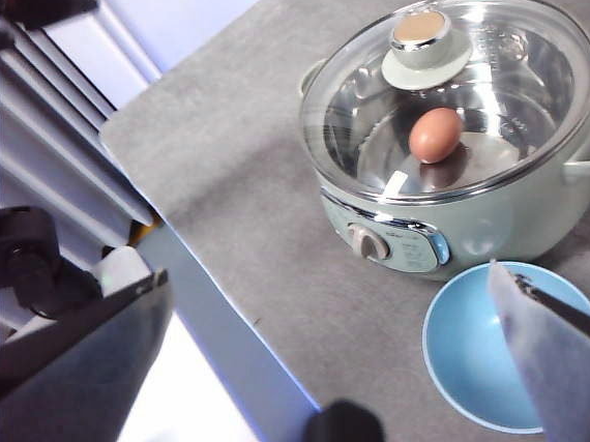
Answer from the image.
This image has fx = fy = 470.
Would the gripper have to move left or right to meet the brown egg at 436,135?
right
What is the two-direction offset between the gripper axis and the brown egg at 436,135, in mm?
right: 91 / down: 32
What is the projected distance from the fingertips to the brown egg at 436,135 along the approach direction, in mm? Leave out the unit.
297
